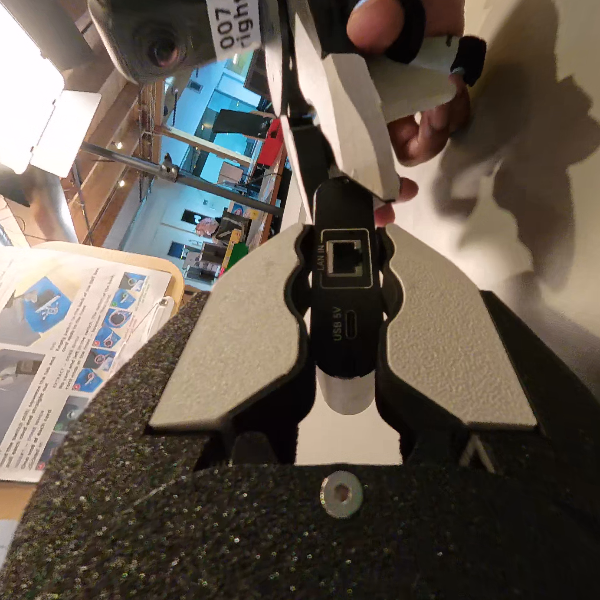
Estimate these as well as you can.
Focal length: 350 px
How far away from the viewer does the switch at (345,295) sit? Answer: 10.7 cm
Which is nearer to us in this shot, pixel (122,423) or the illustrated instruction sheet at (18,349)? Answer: Pixel (122,423)
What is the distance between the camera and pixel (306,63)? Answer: 13.9 cm
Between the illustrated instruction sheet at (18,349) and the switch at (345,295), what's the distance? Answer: 56.0 cm
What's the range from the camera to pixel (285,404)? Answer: 7.4 cm
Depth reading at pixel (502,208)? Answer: 16.1 cm
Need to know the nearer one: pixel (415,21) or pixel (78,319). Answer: Pixel (415,21)
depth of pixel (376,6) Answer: 11.6 cm
